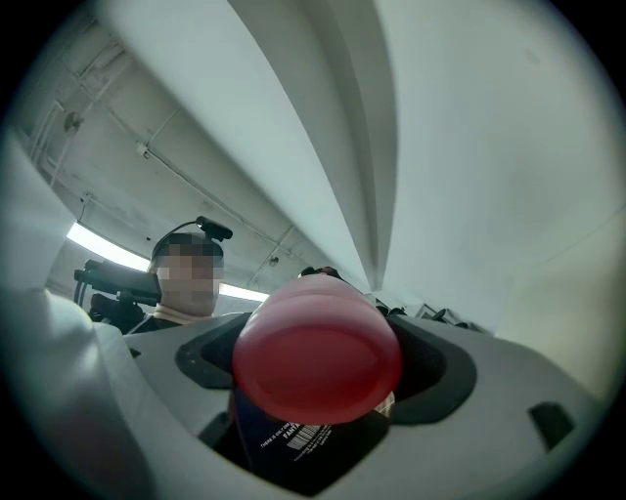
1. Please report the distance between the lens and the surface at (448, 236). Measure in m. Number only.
0.458
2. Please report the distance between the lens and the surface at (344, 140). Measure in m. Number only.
0.405
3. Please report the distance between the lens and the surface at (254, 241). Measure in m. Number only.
2.530
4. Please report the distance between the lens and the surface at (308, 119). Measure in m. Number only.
0.288
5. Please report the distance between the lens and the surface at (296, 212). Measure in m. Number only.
1.325
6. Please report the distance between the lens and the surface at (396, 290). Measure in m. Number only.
2.041
